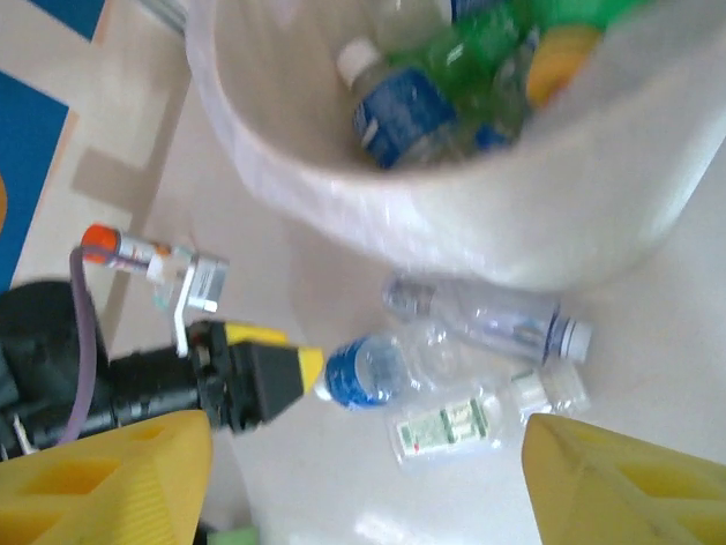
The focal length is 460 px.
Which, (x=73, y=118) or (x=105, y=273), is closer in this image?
(x=73, y=118)

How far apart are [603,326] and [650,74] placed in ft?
0.990

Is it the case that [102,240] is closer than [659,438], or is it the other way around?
[659,438]

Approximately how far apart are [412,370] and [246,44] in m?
0.272

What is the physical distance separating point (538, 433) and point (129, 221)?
0.827 m

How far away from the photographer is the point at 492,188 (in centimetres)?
14.3

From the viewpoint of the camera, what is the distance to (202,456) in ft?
0.295

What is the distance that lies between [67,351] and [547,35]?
306 millimetres

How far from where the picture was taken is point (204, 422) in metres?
0.092

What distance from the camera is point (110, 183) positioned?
742mm

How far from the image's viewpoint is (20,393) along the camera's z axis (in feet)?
0.881

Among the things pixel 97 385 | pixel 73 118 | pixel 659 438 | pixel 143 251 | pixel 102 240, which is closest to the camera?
pixel 97 385

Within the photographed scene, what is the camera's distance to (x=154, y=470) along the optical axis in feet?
0.229

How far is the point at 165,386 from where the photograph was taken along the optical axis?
12.75 inches

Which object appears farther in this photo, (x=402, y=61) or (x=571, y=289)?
(x=571, y=289)

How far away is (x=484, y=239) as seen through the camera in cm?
16.8

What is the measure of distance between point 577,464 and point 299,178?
0.455 feet

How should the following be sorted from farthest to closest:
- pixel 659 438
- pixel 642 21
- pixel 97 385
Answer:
pixel 659 438, pixel 97 385, pixel 642 21

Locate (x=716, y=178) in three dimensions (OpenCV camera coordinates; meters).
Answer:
(0.286, -0.076, 0.365)

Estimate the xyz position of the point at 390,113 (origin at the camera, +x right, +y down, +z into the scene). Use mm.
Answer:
(18, -101, 288)

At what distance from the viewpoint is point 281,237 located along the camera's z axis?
577 millimetres

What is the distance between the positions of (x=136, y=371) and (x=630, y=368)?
1.246 feet

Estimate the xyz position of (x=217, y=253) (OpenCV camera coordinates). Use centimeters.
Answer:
(-20.2, -2.6, 62.8)
